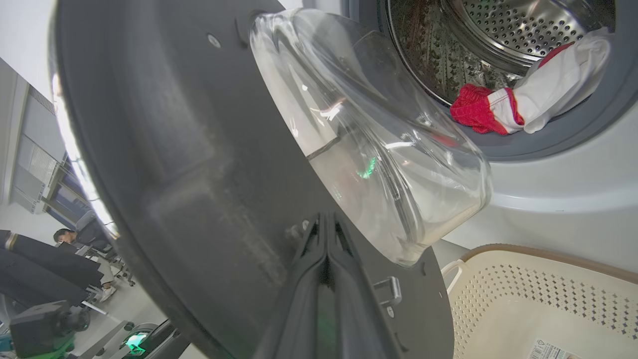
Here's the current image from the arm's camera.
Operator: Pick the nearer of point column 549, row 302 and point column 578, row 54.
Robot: point column 578, row 54
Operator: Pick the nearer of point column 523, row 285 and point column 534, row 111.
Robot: point column 534, row 111
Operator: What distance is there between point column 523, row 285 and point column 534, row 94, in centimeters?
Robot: around 32.8 centimetres
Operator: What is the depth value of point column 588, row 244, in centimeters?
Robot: around 29.3 centimetres
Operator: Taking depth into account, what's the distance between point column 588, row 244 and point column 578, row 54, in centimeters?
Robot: around 23.5 centimetres
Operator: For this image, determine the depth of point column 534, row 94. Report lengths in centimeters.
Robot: around 31.2 centimetres
